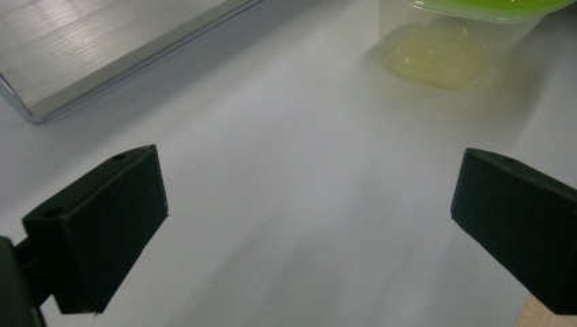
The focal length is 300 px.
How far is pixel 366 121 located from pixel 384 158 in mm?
28

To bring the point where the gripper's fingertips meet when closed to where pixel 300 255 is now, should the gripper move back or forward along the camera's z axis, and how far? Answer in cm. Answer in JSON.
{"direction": "forward", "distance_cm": 2.2}

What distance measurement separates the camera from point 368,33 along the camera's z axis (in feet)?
0.74

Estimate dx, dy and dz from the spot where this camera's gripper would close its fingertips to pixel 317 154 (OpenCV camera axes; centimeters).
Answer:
(0.6, -0.7, 5.3)

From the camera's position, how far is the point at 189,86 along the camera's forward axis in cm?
19.7

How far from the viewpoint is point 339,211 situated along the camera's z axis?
0.14 m

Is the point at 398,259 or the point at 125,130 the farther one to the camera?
the point at 125,130

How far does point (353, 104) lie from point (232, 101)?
77 millimetres

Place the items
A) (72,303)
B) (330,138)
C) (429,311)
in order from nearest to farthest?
(72,303) < (429,311) < (330,138)

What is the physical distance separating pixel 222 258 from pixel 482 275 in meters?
0.11

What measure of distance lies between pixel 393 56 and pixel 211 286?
0.615ft

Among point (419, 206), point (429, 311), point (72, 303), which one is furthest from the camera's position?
point (419, 206)

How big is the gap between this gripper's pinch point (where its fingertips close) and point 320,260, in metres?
0.05

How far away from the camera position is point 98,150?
0.557 ft

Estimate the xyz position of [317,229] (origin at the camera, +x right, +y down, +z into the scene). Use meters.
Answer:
(0.014, 0.031, 0.140)

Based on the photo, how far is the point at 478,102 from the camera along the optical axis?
183 mm

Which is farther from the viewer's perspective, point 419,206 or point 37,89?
point 37,89

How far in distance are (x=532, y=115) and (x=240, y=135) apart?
6.93 inches

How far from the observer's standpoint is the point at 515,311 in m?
0.12

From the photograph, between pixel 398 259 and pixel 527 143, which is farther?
pixel 527 143

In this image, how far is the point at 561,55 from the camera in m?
0.21

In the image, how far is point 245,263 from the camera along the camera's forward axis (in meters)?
0.13

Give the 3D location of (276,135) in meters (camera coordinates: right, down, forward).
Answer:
(-0.007, -0.016, 0.173)

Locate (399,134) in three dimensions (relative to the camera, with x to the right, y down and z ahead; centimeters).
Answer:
(6.4, -1.7, 17.1)

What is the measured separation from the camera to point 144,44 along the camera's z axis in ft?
0.66

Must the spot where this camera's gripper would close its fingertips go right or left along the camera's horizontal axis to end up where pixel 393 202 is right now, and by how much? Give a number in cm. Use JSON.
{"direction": "right", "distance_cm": 4.2}

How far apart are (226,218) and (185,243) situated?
0.02 m
